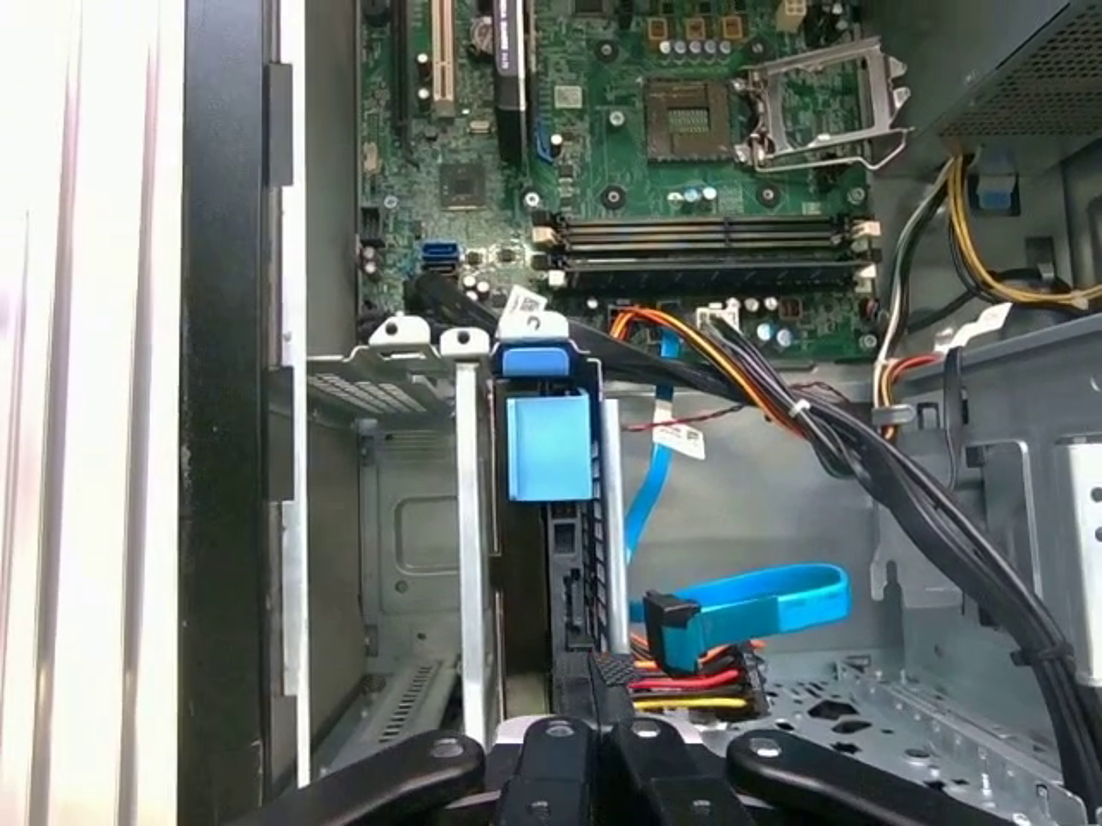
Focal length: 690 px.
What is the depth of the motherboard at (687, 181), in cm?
33.3
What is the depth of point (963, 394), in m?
0.262
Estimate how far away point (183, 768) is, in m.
0.149
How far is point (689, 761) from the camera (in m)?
0.112
